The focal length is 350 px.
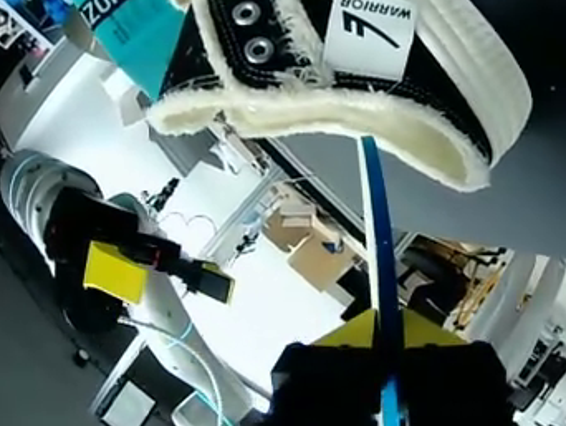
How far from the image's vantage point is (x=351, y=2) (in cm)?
11.5

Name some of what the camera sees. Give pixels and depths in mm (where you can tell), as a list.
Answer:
- black-and-white shoe (328, 35): 120 mm
- insole (374, 209)

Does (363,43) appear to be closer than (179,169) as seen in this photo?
Yes

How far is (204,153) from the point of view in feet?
10.075

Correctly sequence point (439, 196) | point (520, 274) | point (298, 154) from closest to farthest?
point (439, 196) < point (298, 154) < point (520, 274)

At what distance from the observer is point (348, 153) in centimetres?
45.2

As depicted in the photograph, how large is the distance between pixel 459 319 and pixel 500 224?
2488mm

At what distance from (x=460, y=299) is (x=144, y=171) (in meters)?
3.013

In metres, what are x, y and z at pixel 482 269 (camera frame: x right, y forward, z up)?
(1.611, 2.511, -0.507)

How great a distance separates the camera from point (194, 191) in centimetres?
316.8

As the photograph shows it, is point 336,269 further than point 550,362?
No

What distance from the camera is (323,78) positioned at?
0.122 metres

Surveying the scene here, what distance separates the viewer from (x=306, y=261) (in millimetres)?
1903

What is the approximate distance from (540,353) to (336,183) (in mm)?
3437

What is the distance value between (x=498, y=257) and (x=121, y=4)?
274.1 centimetres

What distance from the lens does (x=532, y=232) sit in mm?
229

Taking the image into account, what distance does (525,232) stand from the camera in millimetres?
240

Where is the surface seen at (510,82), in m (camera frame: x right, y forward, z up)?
(0.099, 0.122, 0.058)
